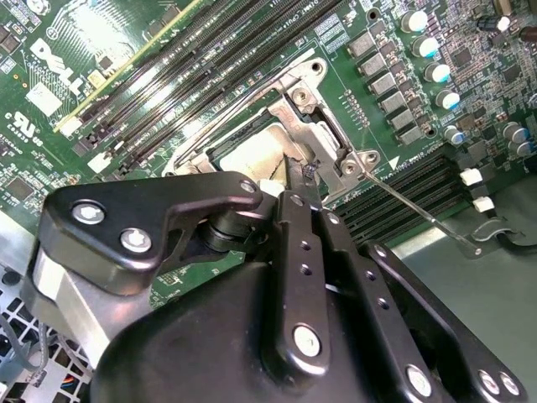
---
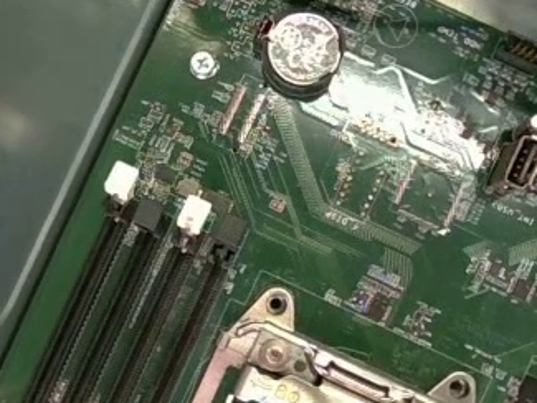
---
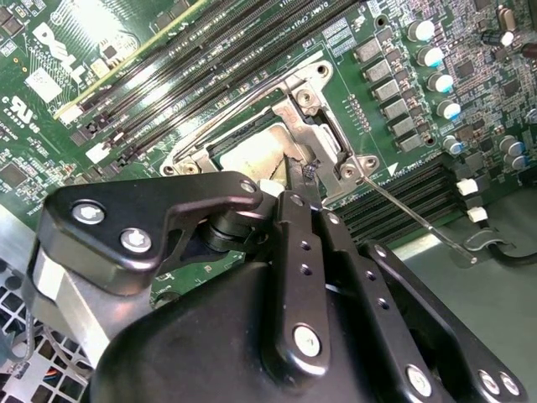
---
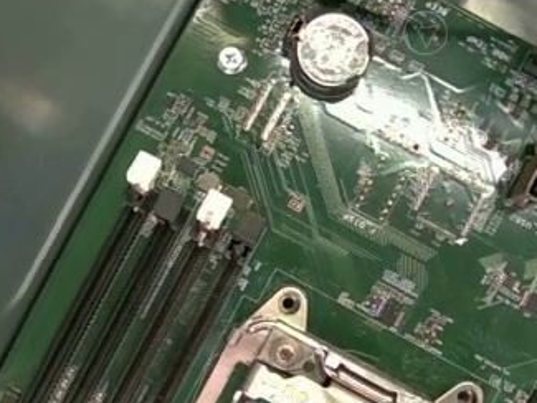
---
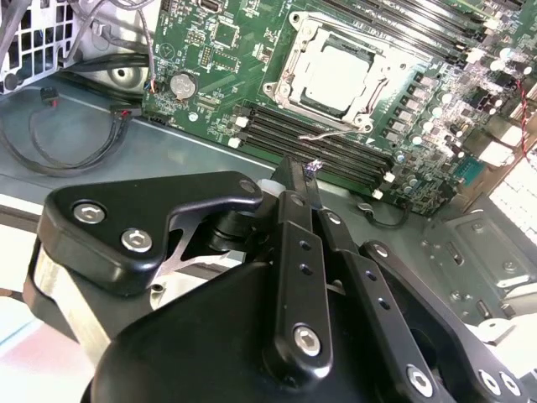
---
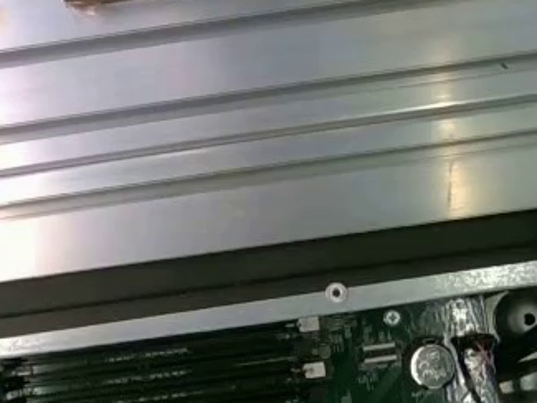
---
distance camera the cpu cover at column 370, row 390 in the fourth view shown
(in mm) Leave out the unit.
172

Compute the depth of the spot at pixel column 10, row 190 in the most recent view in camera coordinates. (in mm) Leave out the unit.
338

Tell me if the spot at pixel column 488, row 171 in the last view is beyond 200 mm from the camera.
Yes.

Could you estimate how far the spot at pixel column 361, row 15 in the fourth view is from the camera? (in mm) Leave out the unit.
191

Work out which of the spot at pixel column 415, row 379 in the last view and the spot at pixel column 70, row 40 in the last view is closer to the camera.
spot at pixel column 415, row 379 in the last view

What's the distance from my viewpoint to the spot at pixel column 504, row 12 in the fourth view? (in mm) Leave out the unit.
206

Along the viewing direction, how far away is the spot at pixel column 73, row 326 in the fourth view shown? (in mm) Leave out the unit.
175

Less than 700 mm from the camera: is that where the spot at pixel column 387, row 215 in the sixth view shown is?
Yes.

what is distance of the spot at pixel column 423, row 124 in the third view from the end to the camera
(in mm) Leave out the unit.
187

